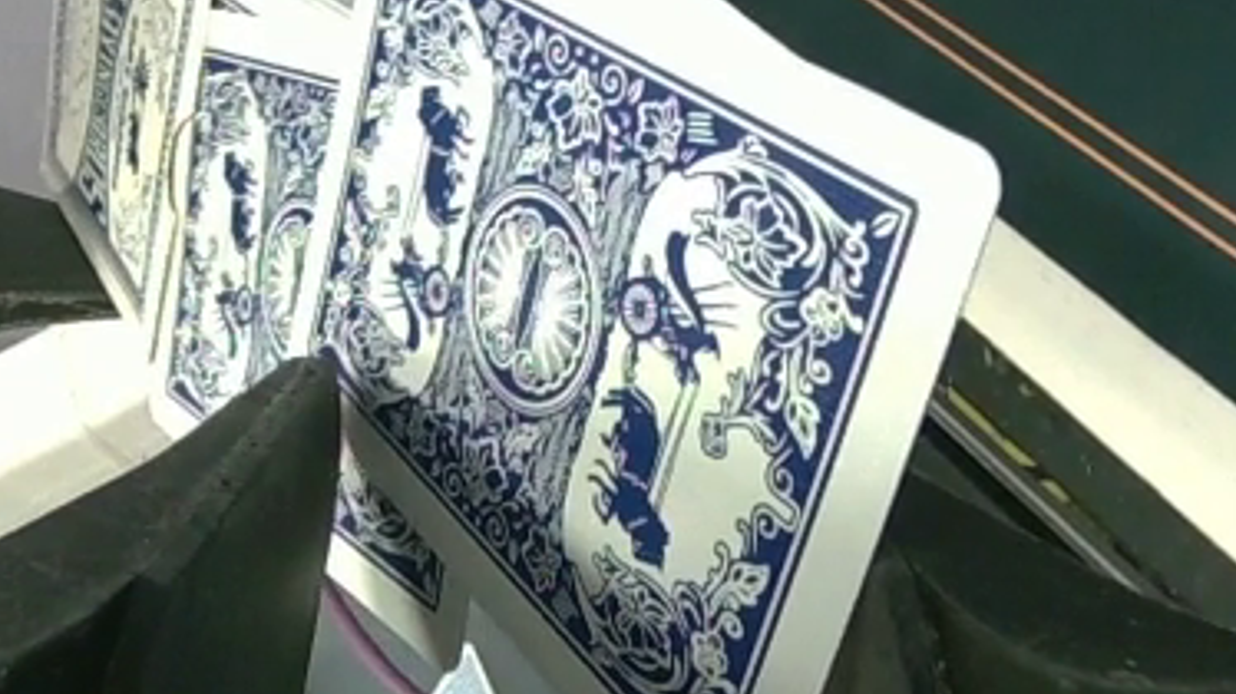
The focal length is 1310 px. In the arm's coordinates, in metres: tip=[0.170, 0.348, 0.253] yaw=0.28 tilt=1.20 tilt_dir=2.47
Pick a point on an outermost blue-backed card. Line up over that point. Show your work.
Outermost blue-backed card: pixel (646, 269)
Going straight down, the gripper lands at: (536, 387)
Offset right in the image ≈ 0.039 m
Offset up in the image ≈ 0.015 m
Image right, in the arm's axes = (cos(yaw), sin(yaw)) = (cos(0.28), sin(0.28)) = (0.961, 0.276)
Image up, in the arm's axes = (-sin(yaw), cos(yaw)) = (-0.276, 0.961)
Move = offset right · image right + offset up · image up = 0.039 · (0.961, 0.276) + 0.015 · (-0.276, 0.961) = (0.033, 0.025) m
Goal = tip + move = (0.170, 0.348) + (0.033, 0.025) = (0.203, 0.373) m
Distance to move = √(0.033² + 0.025²) = 0.041 m
Lined up before the move (within 0.02 m)? 0.041 ≥ 0.02, so no
